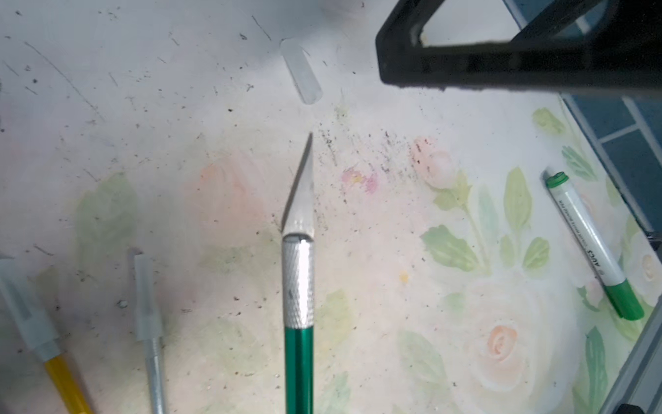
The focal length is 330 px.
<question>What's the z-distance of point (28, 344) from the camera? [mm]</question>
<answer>128</answer>
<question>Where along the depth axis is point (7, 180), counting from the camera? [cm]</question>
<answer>14.8</answer>
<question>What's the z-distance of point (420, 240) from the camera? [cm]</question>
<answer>23.8</answer>
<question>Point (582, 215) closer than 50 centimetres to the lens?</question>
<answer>Yep</answer>
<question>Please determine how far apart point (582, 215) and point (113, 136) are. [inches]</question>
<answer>13.7</answer>
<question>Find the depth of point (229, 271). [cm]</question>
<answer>17.9</answer>
